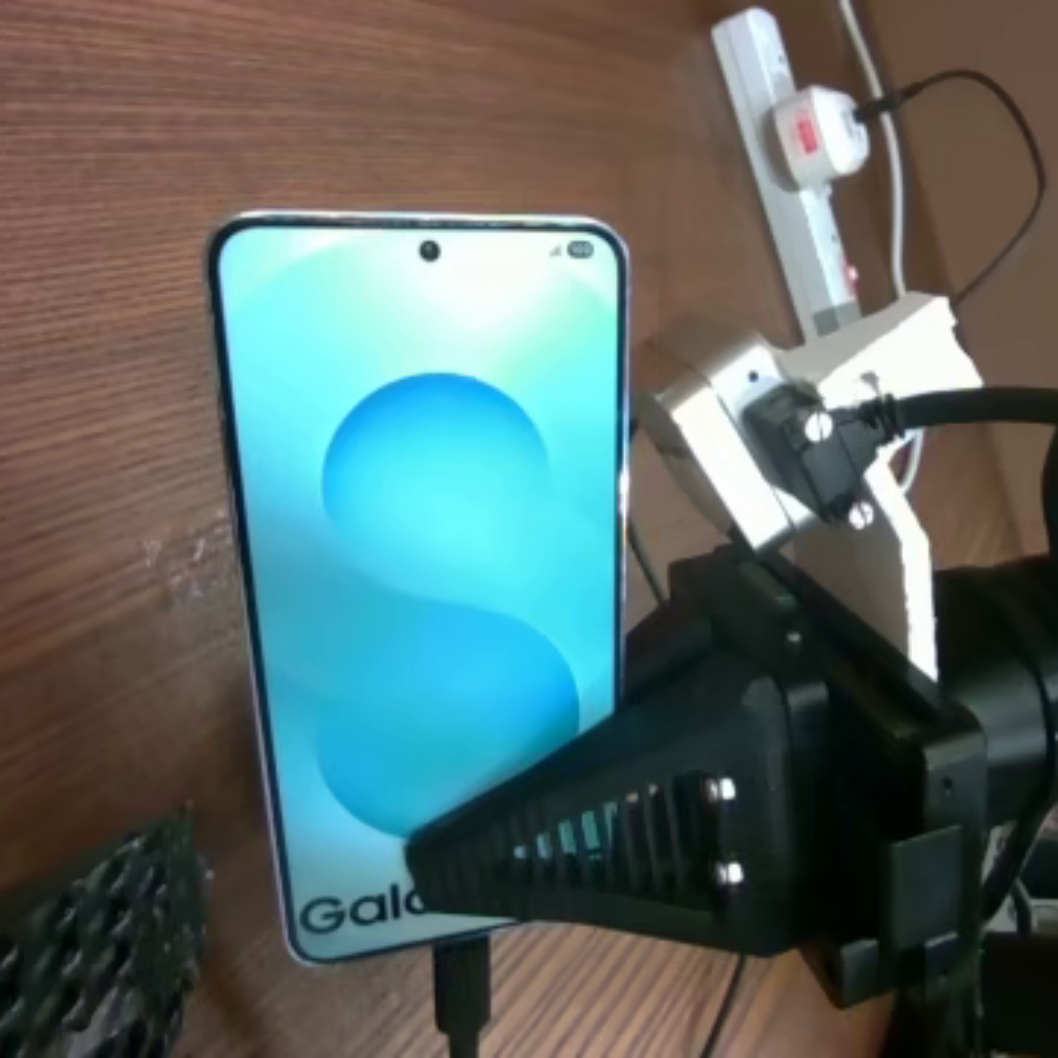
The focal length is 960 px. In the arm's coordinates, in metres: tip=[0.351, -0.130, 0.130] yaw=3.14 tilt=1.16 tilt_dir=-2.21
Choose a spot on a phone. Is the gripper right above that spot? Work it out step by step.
Phone: at (418, 333)
Where the gripper would land: (14, 877)
Gap right in the picture ≈ 0.000 m
Gap up in the picture ≈ 0.081 m
Picture right, in the arm's axes = (cos(yaw), sin(yaw)) = (cos(3.14), sin(3.14)) = (-1.000, 0.002)
Picture up, in the arm's axes = (-sin(yaw), cos(yaw)) = (-0.002, -1.000)
Move = gap right * picture right + gap up * picture up = 0.000 * (-1.000, 0.002) + 0.081 * (-0.002, -1.000) = (0.000, -0.081) m
New position = tip + move = (0.351, -0.130) + (0.000, -0.081) = (0.351, -0.211) m
Length of the move = sqrt(0.000^2 + (-0.081)^2) = 0.081 m
Lined up (within 0.02 m)? 0.081 >= 0.02, so no
